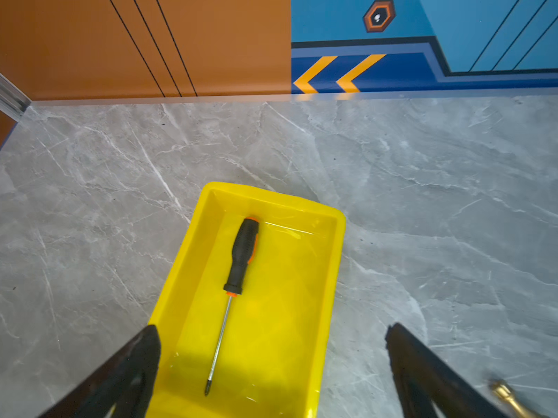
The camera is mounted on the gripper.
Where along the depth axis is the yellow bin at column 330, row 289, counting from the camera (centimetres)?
The depth is 24.2 centimetres.
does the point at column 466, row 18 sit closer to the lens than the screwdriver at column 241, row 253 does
Nope
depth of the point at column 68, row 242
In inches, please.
The point at column 68, row 242 sits about 14.2 inches away.
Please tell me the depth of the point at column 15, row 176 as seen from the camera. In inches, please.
Estimated at 16.4 inches.
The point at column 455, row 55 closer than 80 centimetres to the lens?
Yep
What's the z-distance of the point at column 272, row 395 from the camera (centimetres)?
About 27.0 centimetres.
